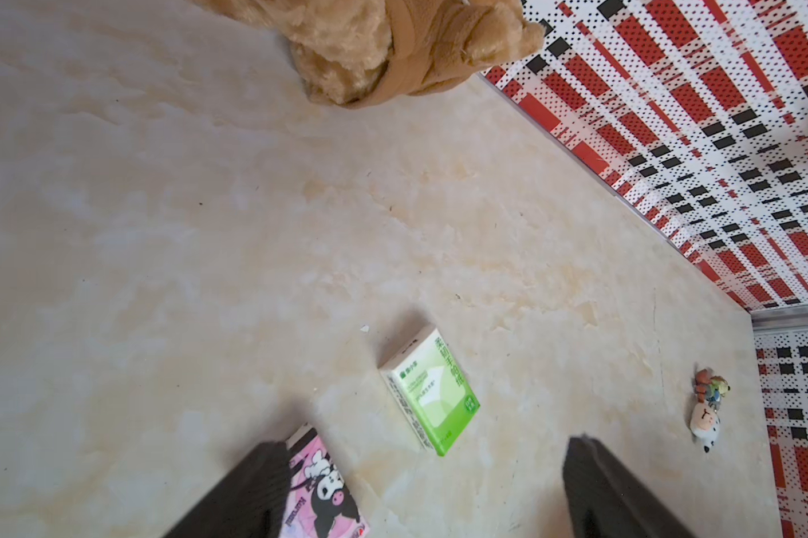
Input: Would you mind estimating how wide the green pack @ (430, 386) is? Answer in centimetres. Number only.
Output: 5.7
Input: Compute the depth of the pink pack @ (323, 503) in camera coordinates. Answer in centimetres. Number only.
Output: 23.1
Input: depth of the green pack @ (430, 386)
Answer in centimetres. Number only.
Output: 29.0
